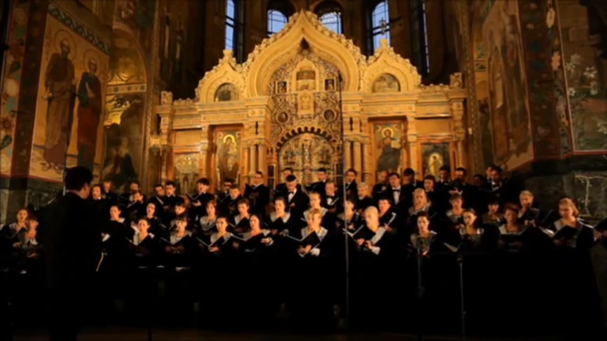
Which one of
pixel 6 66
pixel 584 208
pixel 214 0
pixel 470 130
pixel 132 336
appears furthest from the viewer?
pixel 214 0

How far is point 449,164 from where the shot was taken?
11148mm

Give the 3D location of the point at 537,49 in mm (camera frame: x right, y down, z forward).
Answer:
(3536, -1827, 6992)

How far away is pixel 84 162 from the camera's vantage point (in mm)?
9609

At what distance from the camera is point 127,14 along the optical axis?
37.6 ft

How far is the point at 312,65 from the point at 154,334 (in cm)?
881

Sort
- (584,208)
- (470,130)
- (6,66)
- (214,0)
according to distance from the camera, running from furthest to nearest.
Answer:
(214,0)
(470,130)
(6,66)
(584,208)

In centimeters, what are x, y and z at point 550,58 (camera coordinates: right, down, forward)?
(366, -165, 683)

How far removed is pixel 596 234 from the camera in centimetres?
484

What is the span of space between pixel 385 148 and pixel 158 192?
18.6ft

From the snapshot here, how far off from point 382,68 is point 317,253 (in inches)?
293

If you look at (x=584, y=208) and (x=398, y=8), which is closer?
(x=584, y=208)

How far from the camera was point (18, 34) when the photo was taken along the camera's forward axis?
8.39m

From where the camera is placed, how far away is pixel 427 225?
535 cm

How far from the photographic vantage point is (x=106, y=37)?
34.3 ft

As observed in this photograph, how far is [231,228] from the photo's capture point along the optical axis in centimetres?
625

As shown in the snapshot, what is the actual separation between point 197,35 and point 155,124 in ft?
15.4

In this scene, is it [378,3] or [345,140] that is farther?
[378,3]

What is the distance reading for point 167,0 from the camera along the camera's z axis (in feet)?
43.0

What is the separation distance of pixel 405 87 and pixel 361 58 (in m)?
1.34

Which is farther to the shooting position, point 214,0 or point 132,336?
point 214,0

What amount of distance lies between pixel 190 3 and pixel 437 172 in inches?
377

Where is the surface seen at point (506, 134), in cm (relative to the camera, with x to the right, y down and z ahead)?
(372, -66, 845)
